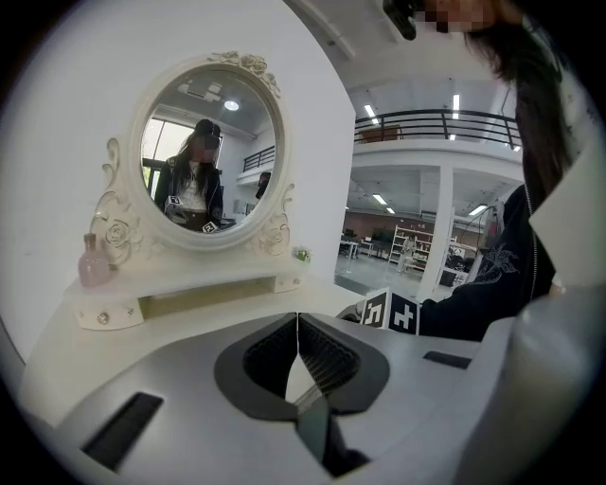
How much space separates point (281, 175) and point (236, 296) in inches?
18.18

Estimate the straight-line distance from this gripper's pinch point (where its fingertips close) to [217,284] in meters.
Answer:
0.313

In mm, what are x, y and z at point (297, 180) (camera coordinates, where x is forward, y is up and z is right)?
(593, 265, -14)

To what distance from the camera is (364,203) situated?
457.5cm

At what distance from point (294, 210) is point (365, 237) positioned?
17.067ft

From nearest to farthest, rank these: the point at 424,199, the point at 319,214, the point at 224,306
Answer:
the point at 224,306
the point at 319,214
the point at 424,199

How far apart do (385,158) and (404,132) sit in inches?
35.84

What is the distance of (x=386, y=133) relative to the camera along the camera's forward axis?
2.331 metres

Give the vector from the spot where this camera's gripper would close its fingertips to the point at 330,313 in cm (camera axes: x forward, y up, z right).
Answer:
(32.4, -18.2, 9.0)

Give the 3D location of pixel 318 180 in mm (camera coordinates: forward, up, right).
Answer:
(708, 318, 92)

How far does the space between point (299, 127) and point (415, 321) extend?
738 millimetres

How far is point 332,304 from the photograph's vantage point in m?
0.491

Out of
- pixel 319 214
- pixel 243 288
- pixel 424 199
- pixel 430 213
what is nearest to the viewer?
pixel 243 288

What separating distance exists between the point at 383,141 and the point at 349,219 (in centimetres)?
335.5

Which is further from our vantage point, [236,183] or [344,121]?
[344,121]

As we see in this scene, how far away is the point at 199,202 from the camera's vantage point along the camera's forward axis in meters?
0.370

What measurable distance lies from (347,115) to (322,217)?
82.6 cm

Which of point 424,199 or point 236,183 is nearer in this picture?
point 236,183

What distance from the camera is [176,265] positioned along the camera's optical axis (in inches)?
12.80

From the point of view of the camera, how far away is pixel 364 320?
0.192m

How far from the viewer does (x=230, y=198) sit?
1.470 feet

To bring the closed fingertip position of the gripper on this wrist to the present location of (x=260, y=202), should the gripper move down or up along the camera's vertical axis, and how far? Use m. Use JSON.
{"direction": "up", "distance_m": 0.202}

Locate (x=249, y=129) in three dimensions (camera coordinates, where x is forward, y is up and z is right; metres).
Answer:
(0.430, 0.412, -0.189)

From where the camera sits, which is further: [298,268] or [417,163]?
[417,163]

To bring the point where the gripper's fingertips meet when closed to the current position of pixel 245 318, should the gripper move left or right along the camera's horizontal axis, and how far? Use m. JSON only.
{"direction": "left", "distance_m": 0.154}

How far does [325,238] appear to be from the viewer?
87.6 centimetres

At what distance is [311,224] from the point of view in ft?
2.425
